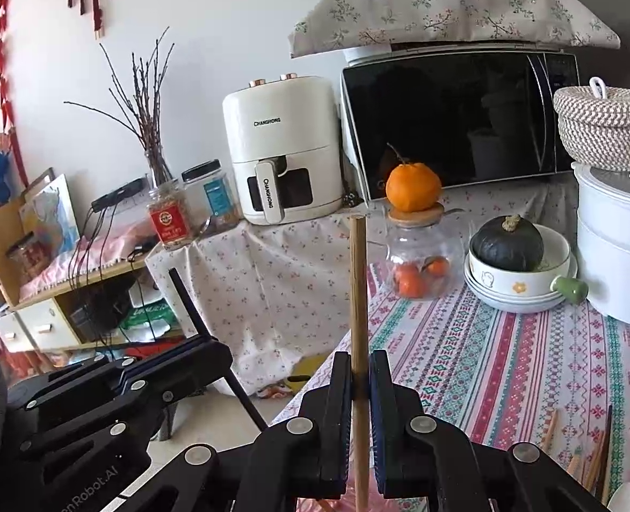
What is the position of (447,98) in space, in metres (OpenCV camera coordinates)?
(0.210, -0.267, 0.472)

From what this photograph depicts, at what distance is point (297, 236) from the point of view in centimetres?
65.9

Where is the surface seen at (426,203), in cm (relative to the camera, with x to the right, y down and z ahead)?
(15.4, -7.5, 43.8)

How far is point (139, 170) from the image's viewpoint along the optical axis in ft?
3.05

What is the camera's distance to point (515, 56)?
1.359ft

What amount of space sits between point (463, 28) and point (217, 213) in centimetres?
59.5

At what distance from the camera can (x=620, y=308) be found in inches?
10.72

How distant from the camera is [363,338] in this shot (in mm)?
104

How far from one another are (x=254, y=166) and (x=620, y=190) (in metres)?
0.59

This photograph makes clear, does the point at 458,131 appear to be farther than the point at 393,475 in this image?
Yes

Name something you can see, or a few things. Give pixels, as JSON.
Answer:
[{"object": "white spoon", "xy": [623, 503]}, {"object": "wooden chopstick", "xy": [359, 286]}, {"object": "black chopstick", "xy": [186, 302]}]

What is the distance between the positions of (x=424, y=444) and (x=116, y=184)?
1166 millimetres

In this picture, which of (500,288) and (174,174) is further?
(174,174)

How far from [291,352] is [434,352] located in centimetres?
36.7

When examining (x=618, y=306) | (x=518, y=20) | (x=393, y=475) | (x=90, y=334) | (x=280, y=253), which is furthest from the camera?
(x=90, y=334)

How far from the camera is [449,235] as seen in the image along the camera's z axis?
0.46m

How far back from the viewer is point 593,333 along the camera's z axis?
0.964 feet

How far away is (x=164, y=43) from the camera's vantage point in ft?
2.43
